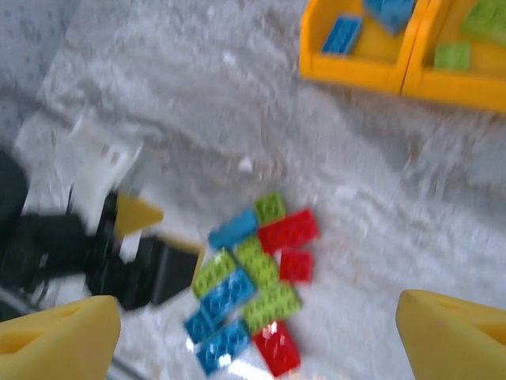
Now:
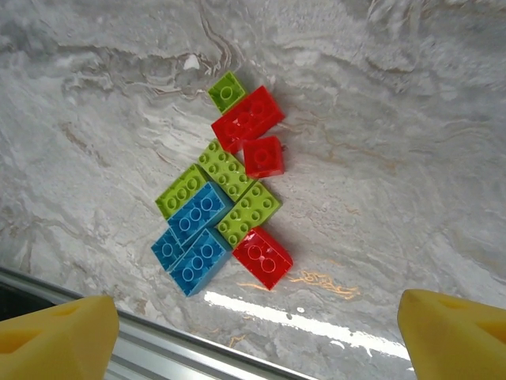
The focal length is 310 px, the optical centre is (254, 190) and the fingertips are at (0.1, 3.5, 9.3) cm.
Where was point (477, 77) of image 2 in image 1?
[485, 249]
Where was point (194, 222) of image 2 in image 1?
[224, 306]
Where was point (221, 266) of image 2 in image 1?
[241, 350]
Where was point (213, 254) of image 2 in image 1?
[237, 340]
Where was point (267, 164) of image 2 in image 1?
[299, 274]
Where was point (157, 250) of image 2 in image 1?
[186, 326]
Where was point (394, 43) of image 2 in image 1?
[421, 201]
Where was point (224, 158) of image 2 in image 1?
[259, 255]
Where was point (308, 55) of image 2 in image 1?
[349, 189]
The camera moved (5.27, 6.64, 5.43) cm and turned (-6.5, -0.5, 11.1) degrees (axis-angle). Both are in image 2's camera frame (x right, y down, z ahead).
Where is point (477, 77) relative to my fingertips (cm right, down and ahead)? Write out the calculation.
In image 1: (485, 249)
Lens distortion: small
Without the rotation = (485, 249) rotated by (6.5, 0.5, -11.1) degrees = (491, 168)
Shift in y = 168 - 77 = 91 px
Pixels from centre = 168 - 190 = -22 px
Depth = (focal length * move down - pixels from centre * move ahead) / shift = (310 * 6.64 - (-22) * 5.43) / 91 = (2058.4 - (-119.46)) / 91 = 2177.86 / 91 = 23.9 cm
Right of the camera ≈ 17.4 cm
Down from the camera ≈ -8.9 cm
Offset = (right, down, depth) - fingertips = (17.4, -8.9, 23.9) - (0.1, 3.5, 9.3) = (17.3, -12.4, 14.6) cm
Is that point where the fingertips would close? no
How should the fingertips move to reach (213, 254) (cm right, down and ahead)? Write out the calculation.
In image 1: (237, 340)
Lens distortion: small
Without the rotation = (237, 340) rotated by (6.5, 0.5, -11.1) degrees = (265, 299)
Shift in x = 265 - 213 = 52 px
Pixels from centre = 265 - 254 = 11 px
Depth = (focal length * move right - pixels from centre * move ahead) / shift = (310 * 5.27 - 11 * 5.43) / 52 = (1633.7 - 59.73) / 52 = 1573.97 / 52 = 30.3 cm
Right of the camera = (x - centre x) * depth / focal length = (213 - 254) * 30.3 / 310 = -4.0 cm
Down from the camera = (y - centre y) * depth / focal length = (254 - 190) * 30.3 / 310 = 6.3 cm
Offset = (right, down, depth) - fingertips = (-4.0, 6.3, 30.3) - (0.1, 3.5, 9.3) = (-4.1, 2.8, 21.0) cm
Is that point where the fingertips would close? no
